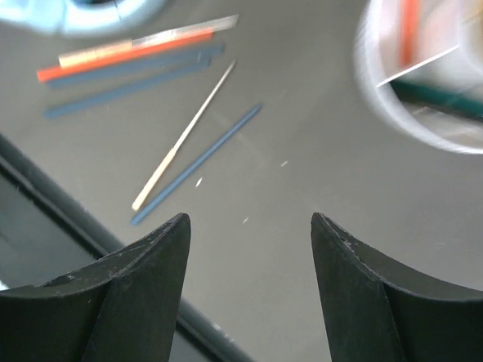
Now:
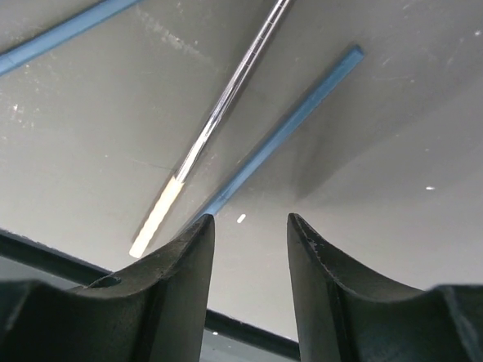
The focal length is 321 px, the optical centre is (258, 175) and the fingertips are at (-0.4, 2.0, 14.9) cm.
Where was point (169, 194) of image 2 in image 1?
[166, 160]
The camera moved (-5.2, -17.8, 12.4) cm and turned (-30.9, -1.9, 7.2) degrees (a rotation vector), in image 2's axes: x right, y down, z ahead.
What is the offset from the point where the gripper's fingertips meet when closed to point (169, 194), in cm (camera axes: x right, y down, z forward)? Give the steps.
In image 1: (166, 160)
Lens distortion: small
Corrected for the turn = (166, 160) rotated by (30.9, 1.9, -7.2) degrees = (148, -22)
Disparity in y = -22 - 194 = -216 px
Pixels from centre = -22 - 175 = -197 px
Depth = (focal length * move down - pixels from centre * move ahead) / disparity = (321 * (-17.8) - (-197) * 12.4) / (-216) = (-5713.8 - (-2442.8)) / (-216) = -3271 / (-216) = 15.1 cm
Right of the camera = (x - centre x) * depth / focal length = (169 - 258) * 15.1 / 321 = -4.2 cm
Down from the camera = (y - centre y) * depth / focal length = (194 - 175) * 15.1 / 321 = 0.9 cm
Offset = (right, down, depth) - fingertips = (-4.2, 0.9, 15.1) - (-0.4, 2.0, 14.9) = (-3.8, -1.1, 0.2) cm
Between the fingers? maybe
